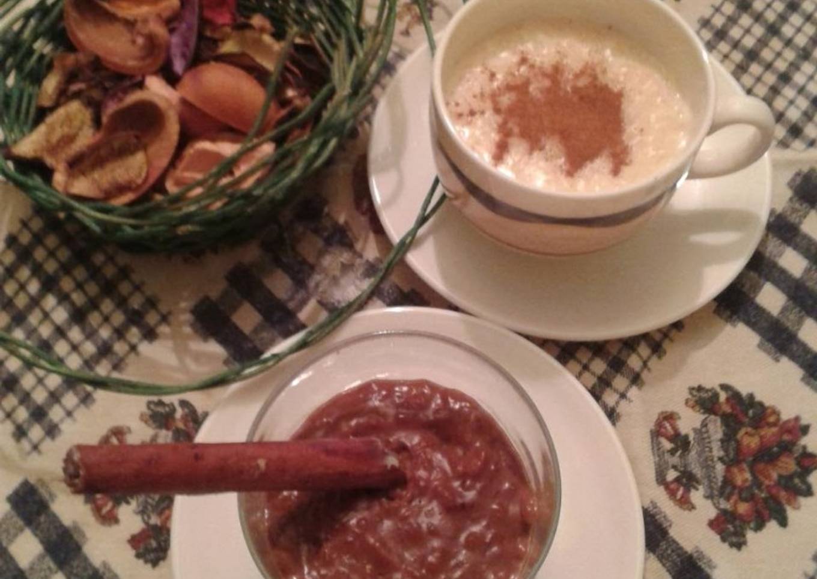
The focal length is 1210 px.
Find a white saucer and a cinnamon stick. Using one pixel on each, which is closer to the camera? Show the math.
White saucer: at (578, 280), depth: about 42.0 cm
Cinnamon stick: at (232, 468), depth: about 34.0 cm
Depths: 34.0 < 42.0
Closer: cinnamon stick
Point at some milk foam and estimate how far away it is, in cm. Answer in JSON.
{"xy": [573, 51], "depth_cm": 41.8}
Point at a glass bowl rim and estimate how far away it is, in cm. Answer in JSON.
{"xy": [449, 342], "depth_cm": 40.1}
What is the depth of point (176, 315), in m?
0.434
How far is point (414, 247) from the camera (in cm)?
42.5
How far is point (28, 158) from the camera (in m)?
0.403
